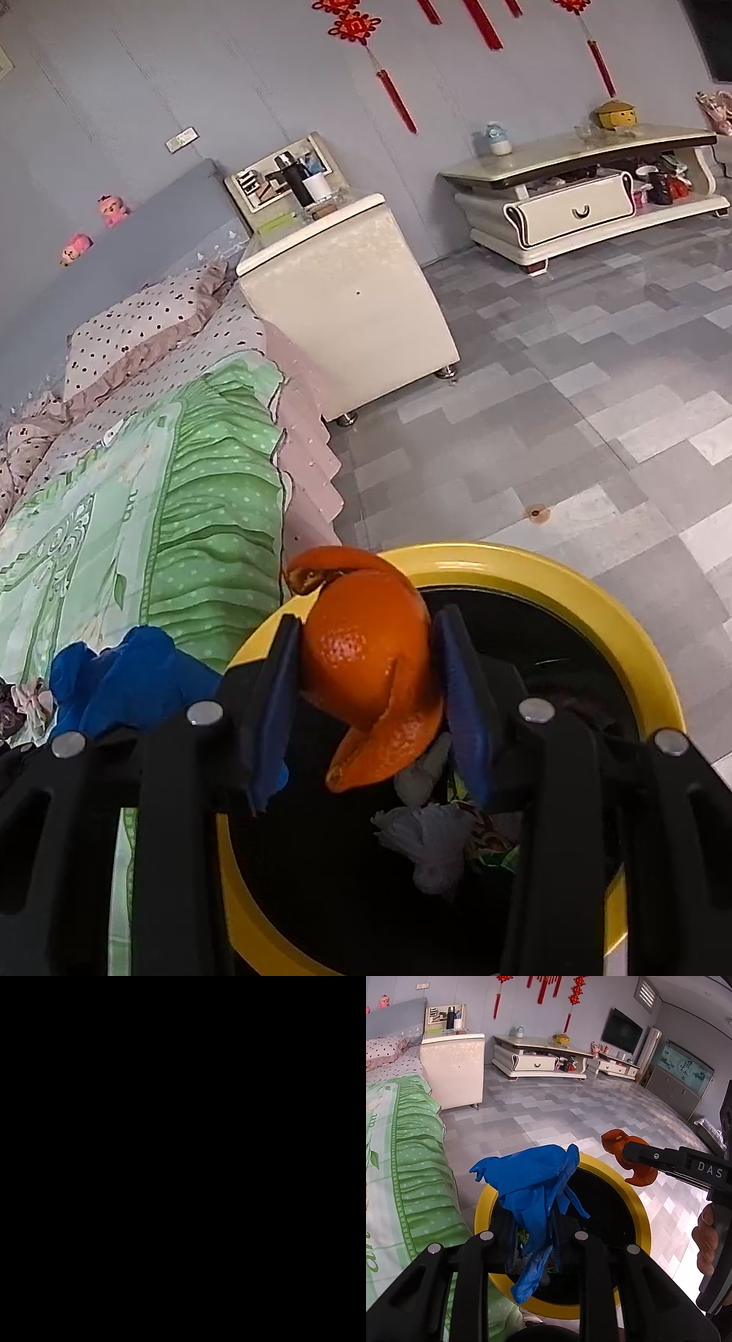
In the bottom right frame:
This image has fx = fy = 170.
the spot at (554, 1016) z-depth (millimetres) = 2039
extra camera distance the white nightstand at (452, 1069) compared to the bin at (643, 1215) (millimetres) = 673
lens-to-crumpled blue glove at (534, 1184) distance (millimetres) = 109
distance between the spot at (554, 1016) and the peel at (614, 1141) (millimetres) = 2892
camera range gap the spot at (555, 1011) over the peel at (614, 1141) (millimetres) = 1791
